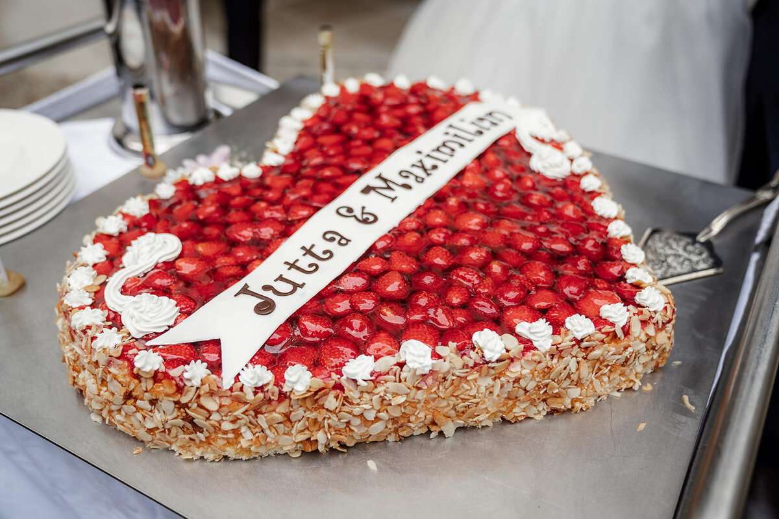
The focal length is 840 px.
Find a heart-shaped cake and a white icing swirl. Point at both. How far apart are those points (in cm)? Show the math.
Heart-shaped cake: pixel (379, 303), depth ≈ 65.8 cm
White icing swirl: pixel (139, 266), depth ≈ 68.6 cm
Difference across the image ≈ 19.8 cm
Depth difference = 68.6 - 65.8 = 2.8 cm
Total distance = √(difference across the image² + depth difference²) = √(19.8² + 2.8²) = 20.0 cm
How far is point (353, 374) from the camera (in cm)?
60.9
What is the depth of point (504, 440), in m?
0.650
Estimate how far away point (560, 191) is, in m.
0.791
